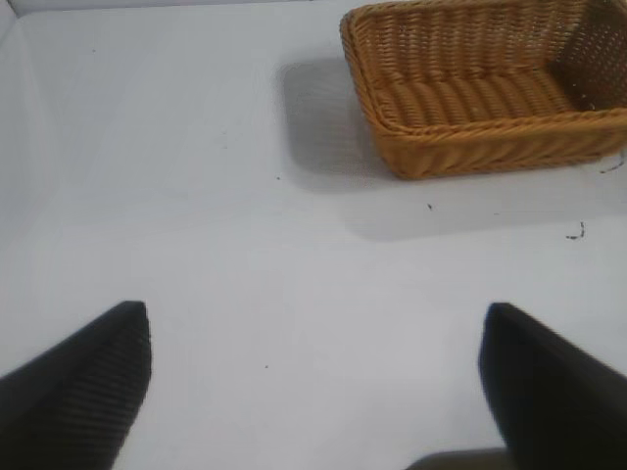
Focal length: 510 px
Question: Which is further off, the spot at column 284, row 337 or the spot at column 38, row 61? Use a full sentence.
Answer: Measured from the camera, the farther of the spot at column 284, row 337 and the spot at column 38, row 61 is the spot at column 38, row 61.

Question: Is the gap between the camera and the spot at column 105, row 401 smaller than 6 cm? (yes/no)
Answer: No

Question: The spot at column 515, row 411: less than 6 cm from camera? (yes/no)
Answer: No

Question: Compute the norm of the vector from the spot at column 284, row 337 to the spot at column 515, row 411. Use a full sentence.
Answer: Between the spot at column 284, row 337 and the spot at column 515, row 411, the distance is 25.6 cm.

Question: Of the spot at column 198, row 203 and the spot at column 502, row 130, which one is farther from the camera? Use a full sentence.
Answer: Measured from the camera, the farther of the spot at column 502, row 130 and the spot at column 198, row 203 is the spot at column 198, row 203.

